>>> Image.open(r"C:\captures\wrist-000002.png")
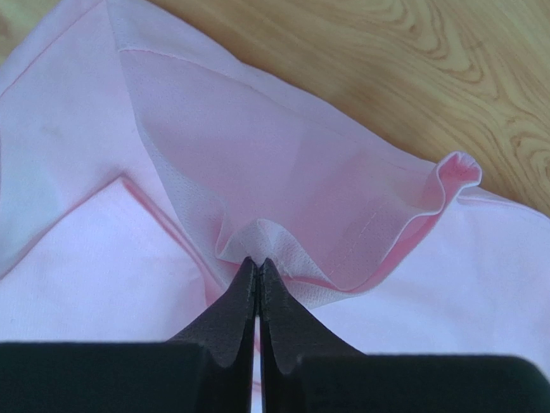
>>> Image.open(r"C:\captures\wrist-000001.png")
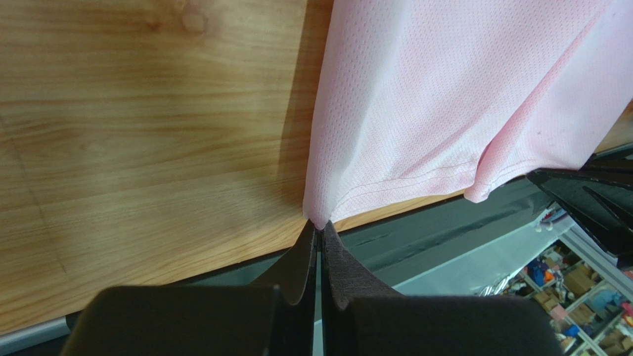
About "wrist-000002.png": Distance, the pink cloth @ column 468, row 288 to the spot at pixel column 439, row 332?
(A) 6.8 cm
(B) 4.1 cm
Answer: B
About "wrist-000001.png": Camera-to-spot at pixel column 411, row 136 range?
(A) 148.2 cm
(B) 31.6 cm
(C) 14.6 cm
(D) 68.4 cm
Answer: C
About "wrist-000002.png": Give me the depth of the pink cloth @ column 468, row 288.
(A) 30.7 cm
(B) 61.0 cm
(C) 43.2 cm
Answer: A
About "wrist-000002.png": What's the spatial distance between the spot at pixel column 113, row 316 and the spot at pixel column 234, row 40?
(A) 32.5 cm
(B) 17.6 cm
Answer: B
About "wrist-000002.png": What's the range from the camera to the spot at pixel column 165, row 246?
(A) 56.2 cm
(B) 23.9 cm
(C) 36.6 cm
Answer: B
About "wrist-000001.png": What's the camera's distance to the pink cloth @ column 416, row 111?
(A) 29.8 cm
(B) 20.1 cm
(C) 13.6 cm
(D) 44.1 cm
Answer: C
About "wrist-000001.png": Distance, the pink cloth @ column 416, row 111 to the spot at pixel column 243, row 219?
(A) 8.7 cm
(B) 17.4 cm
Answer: A
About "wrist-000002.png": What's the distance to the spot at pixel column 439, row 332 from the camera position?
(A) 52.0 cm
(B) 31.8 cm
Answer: B
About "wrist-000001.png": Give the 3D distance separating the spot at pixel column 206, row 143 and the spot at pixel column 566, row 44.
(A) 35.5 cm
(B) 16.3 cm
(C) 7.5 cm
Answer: B
